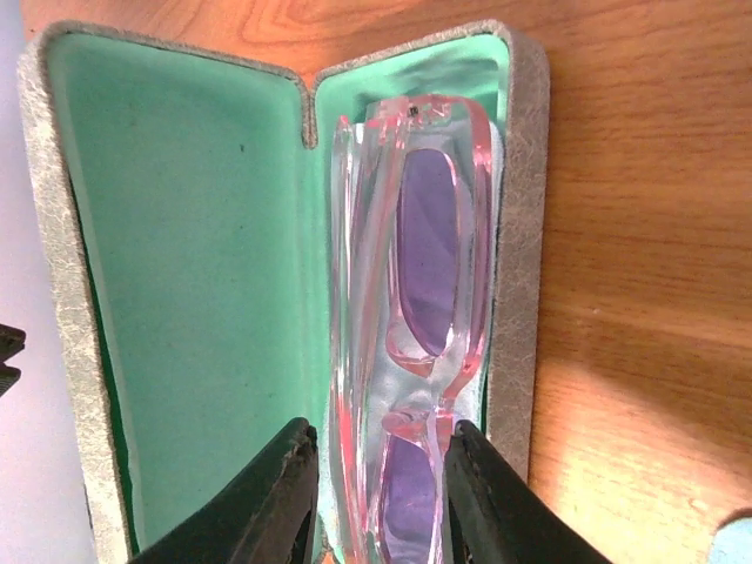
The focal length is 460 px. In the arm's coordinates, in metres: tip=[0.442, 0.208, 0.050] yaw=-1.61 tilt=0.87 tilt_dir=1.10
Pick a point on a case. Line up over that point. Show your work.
Case: at (179, 158)
Going straight down, the gripper lands at: (421, 418)
Error right in the picture ≈ -0.055 m
Error up in the picture ≈ 0.060 m
Picture right, in the arm's axes = (cos(yaw), sin(yaw)) = (cos(-1.61), sin(-1.61)) = (-0.039, -0.999)
Picture up, in the arm's axes = (-sin(yaw), cos(yaw)) = (0.999, -0.039)
Move = error right * picture right + error up * picture up = -0.055 * (-0.039, -0.999) + 0.060 * (0.999, -0.039) = (0.062, 0.053) m
New position = tip + move = (0.442, 0.208) + (0.062, 0.053) = (0.504, 0.261) m
Distance to move = sqrt(0.062^2 + 0.053^2) = 0.082 m
Lined up to begin with (within 0.02 m)? 0.082 >= 0.02, so no
